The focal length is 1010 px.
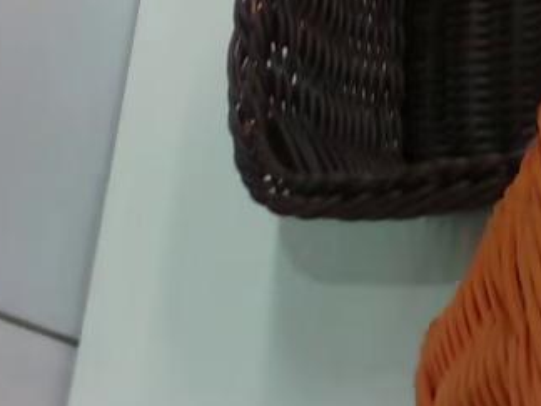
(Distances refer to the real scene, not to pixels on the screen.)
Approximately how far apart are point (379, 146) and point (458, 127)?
0.034m

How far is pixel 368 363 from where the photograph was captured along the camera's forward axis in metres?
0.422

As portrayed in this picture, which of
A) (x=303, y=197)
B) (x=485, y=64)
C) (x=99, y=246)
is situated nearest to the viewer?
(x=303, y=197)

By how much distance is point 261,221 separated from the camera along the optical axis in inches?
19.24

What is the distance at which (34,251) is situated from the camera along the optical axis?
0.513 m

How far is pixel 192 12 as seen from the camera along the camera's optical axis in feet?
1.885

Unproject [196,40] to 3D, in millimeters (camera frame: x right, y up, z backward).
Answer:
(-40, 88, -565)

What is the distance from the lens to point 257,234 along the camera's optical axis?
0.486 meters

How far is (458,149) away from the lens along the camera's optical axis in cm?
42.5

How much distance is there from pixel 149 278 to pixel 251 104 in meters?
0.174

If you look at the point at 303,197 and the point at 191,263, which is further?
the point at 191,263

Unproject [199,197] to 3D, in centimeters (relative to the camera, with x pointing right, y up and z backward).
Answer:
(-3.6, 0.2, -51.9)

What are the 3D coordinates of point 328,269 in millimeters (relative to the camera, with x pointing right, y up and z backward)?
(26, -30, -453)

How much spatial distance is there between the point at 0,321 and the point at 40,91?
0.124 meters

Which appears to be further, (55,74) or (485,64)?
(55,74)

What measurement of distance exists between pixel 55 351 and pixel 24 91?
0.435 ft

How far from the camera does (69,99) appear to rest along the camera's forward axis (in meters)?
0.553

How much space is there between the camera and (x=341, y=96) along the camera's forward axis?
1.373ft

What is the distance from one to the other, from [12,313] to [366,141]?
0.196 meters

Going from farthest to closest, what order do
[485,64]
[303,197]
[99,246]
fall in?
[99,246] > [485,64] > [303,197]

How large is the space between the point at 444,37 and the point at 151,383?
0.693ft

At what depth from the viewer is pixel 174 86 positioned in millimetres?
561

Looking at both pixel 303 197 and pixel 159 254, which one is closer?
pixel 303 197
